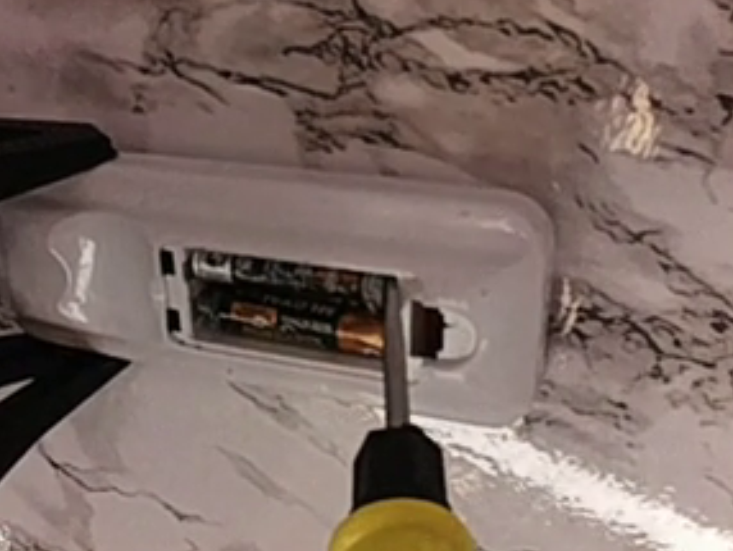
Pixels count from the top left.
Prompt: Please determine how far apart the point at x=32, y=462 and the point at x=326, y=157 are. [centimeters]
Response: 13.8 centimetres

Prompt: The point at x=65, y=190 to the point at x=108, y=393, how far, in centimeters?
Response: 6.7 centimetres

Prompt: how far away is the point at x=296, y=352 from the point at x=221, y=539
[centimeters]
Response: 7.9 centimetres

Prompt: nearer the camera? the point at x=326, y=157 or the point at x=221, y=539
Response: The point at x=326, y=157

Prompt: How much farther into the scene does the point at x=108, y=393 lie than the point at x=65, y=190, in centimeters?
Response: 4.4 centimetres

